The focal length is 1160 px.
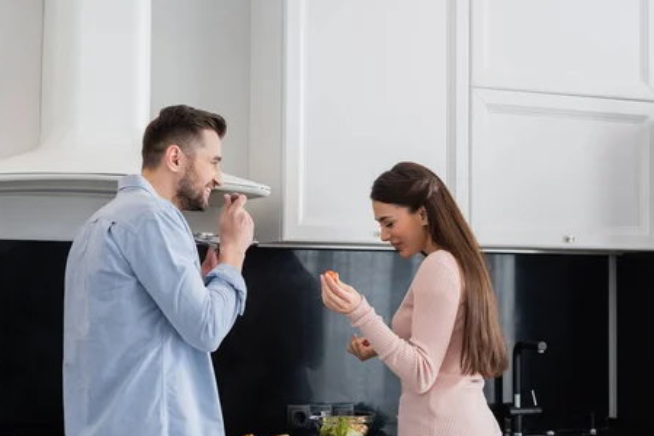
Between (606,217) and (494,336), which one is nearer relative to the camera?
(494,336)

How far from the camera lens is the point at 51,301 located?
3.39 metres

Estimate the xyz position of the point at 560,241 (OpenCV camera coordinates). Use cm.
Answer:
(72, 7, 354)

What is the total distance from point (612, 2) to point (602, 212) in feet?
2.19

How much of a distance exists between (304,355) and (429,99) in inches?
34.8

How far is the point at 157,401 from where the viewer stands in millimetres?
2409

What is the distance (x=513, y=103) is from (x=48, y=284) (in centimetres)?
147

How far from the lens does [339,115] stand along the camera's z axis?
10.9ft

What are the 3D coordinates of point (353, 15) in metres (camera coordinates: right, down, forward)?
(0.08, -0.59, 3.37)

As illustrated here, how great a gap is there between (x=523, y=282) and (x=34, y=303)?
159 centimetres

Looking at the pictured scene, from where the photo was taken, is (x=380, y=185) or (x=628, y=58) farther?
(x=628, y=58)

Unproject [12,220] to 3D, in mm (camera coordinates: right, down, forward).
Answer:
(-901, 6, 3369)

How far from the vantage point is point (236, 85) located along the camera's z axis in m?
3.62

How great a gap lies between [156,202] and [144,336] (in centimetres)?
28

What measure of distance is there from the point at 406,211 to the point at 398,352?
392mm

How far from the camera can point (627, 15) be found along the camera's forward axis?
365 cm

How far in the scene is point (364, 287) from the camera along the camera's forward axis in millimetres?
3689

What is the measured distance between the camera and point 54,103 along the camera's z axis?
3.19 metres

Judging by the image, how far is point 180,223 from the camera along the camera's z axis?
2.47 metres

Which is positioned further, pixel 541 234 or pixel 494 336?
pixel 541 234

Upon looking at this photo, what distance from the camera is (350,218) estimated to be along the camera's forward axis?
333cm
